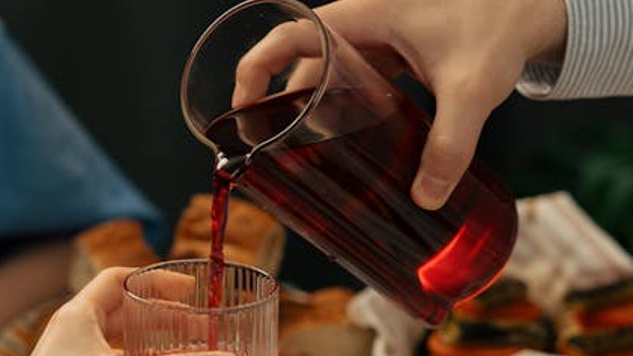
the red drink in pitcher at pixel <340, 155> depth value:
41.8 inches
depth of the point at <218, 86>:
43.3 inches
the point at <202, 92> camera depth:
43.2 inches
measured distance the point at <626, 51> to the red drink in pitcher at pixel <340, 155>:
9.5 inches
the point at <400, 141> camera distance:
42.8 inches
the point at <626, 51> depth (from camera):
48.7 inches
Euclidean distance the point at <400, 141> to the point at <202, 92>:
3.7 inches
